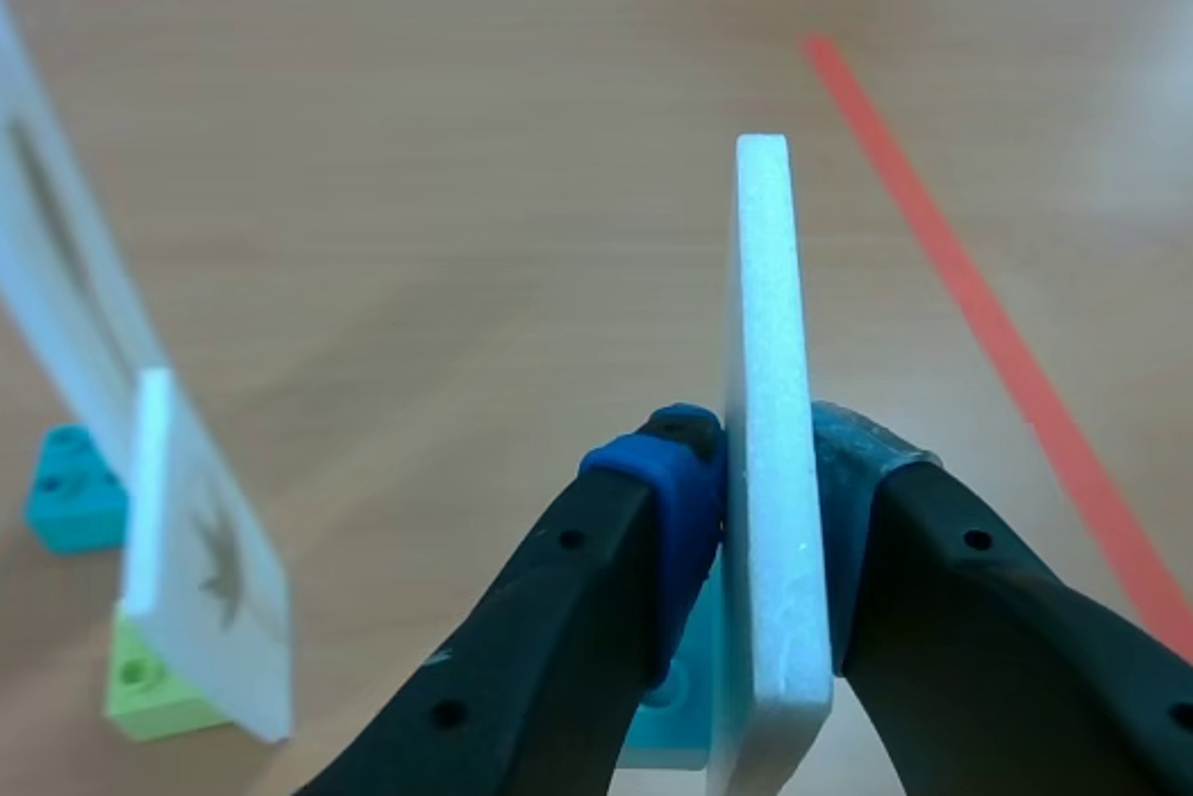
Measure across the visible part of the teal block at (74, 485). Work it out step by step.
Real size ≈ 3.5 cm
Edges: (74, 426), (74, 551)
Size in pixels = 551 − 426 = 125 px
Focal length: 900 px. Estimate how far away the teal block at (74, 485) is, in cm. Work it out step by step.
Depth = focal length × real size ÷ size in pixels = 900 × 3.5 ÷ 125 = 25.2 cm
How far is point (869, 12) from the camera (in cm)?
50.9
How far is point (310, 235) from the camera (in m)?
0.344
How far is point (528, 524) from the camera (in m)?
0.277
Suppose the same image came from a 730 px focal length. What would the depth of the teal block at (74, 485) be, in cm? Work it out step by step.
Depth = focal length × real size ÷ size in pixels = 730 × 3.5 ÷ 125 = 20.4 cm
